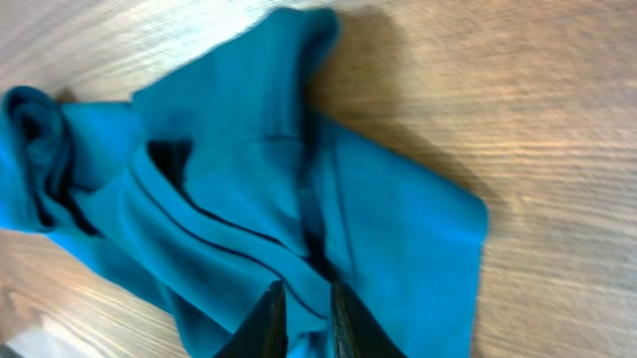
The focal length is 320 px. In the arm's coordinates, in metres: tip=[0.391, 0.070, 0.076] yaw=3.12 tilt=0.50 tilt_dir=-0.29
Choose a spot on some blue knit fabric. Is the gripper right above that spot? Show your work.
Blue knit fabric: pixel (202, 188)
Where the gripper would land: (382, 215)
Gap right in the image: about -0.090 m
Gap up in the image: about 0.006 m
Image right, in the arm's axes = (cos(yaw), sin(yaw)) = (cos(3.12), sin(3.12)) = (-1.000, 0.022)
Image up, in the arm's axes = (-sin(yaw), cos(yaw)) = (-0.022, -1.000)
Move = gap right * image right + gap up * image up = -0.090 * (-1.000, 0.022) + 0.006 * (-0.022, -1.000) = (0.090, -0.008) m
Target = tip + move = (0.391, 0.070) + (0.090, -0.008) = (0.481, 0.062) m
Length of the move = sqrt(0.090^2 + (-0.008)^2) = 0.090 m
Lined up (within 0.02 m)? 0.090 >= 0.02, so no
